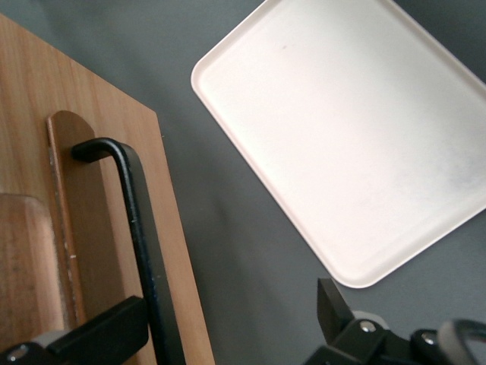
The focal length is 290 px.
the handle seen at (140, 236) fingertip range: 0.06 meters
